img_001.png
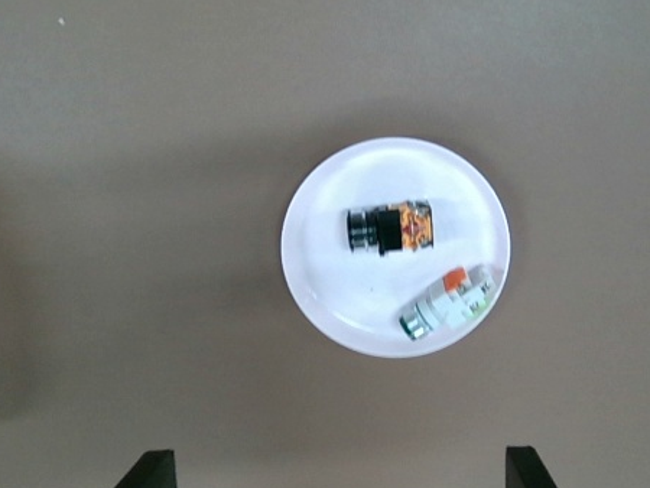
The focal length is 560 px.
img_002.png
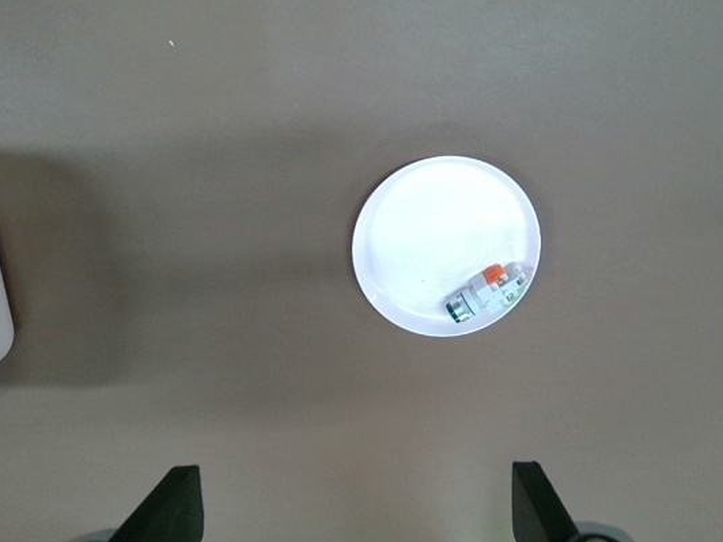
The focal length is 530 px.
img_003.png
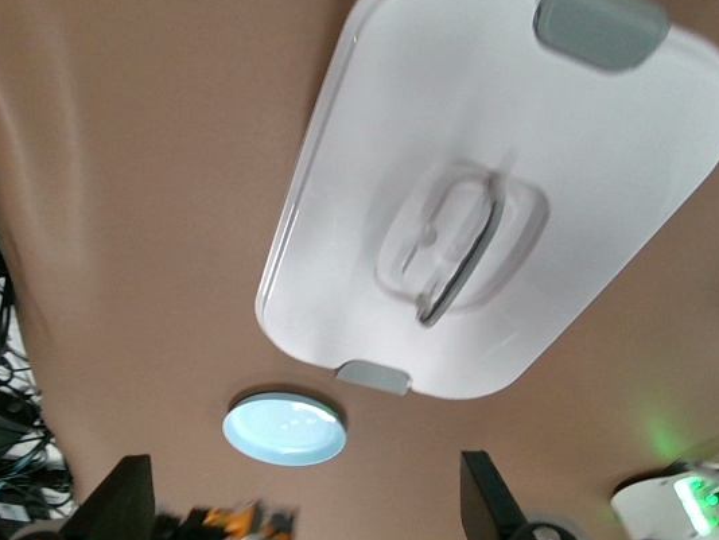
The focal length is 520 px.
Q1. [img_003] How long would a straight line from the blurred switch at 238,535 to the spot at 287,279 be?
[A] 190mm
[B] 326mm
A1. A

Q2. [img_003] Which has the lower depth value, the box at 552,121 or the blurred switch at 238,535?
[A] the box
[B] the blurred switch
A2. B

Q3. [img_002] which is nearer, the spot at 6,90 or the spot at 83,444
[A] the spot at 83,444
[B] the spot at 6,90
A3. B

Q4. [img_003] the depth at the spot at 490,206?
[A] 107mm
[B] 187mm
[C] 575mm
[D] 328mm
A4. D

